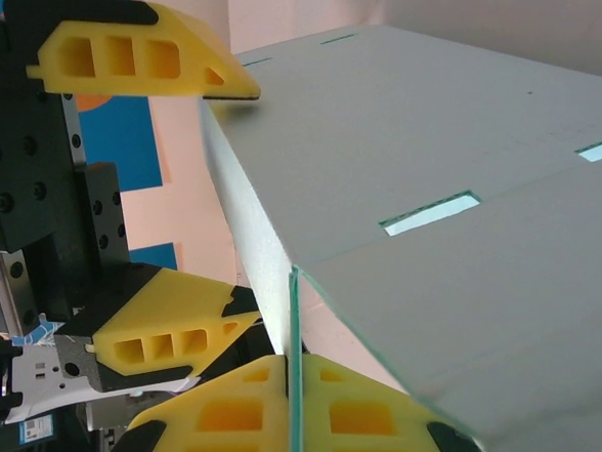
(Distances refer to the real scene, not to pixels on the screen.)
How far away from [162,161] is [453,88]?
63.7cm

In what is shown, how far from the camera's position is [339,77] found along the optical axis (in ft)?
0.519

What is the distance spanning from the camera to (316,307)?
45.5 cm

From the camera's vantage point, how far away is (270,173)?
106mm

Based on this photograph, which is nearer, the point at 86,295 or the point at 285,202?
the point at 285,202

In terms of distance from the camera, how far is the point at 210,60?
12.3cm

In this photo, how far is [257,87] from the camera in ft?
0.434

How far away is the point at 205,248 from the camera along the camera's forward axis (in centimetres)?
83.0

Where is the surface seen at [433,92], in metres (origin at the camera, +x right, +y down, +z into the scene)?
(0.044, -0.044, 0.135)

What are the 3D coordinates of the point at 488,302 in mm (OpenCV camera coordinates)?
(31, 13, 67)

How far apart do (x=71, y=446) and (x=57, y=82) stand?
3.354 metres

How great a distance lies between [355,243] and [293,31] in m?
0.348

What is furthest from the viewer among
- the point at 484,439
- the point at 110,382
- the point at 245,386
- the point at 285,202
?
the point at 110,382

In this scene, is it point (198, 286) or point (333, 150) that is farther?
point (198, 286)

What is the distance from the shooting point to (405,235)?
0.082 meters

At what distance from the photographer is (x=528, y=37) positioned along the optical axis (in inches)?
6.35

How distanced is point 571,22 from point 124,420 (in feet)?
2.654
